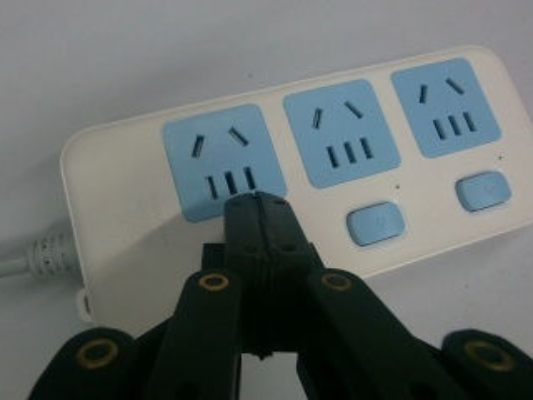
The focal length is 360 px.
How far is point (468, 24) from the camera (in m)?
0.177
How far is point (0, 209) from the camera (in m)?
0.139
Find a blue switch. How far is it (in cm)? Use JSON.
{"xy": [375, 222], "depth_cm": 11.8}
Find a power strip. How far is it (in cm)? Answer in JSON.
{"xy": [393, 145], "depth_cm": 12.5}
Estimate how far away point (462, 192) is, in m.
0.123
